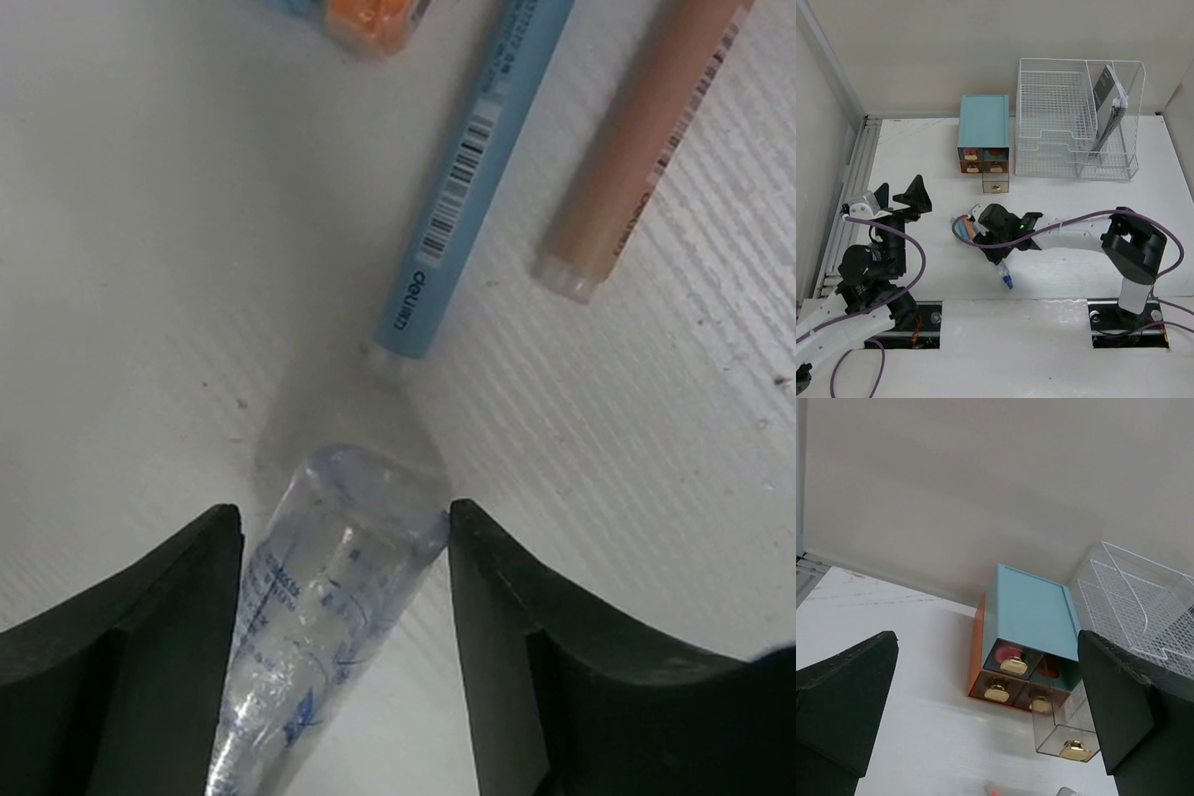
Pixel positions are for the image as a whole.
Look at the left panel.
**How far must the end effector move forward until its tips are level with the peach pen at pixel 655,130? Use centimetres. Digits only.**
3.3

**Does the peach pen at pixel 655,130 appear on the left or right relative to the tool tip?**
right

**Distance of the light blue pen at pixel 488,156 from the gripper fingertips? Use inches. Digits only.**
2.9

